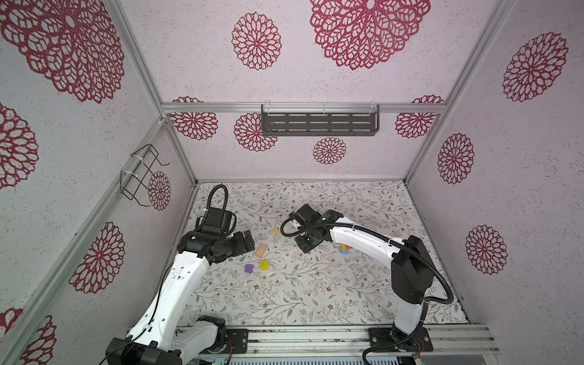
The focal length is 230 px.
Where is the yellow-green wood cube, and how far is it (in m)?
(265, 265), 0.924 m
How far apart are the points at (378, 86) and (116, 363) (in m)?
1.103
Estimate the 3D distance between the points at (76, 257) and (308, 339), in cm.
70.8
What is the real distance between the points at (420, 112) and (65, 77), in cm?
120.9
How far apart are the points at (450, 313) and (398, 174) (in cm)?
70.8
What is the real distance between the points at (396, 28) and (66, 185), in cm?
107.8
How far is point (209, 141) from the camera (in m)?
1.088
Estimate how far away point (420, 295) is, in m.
0.484
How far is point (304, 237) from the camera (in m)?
0.780
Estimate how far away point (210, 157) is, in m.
1.157
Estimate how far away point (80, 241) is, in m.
0.578
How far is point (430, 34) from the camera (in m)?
0.773
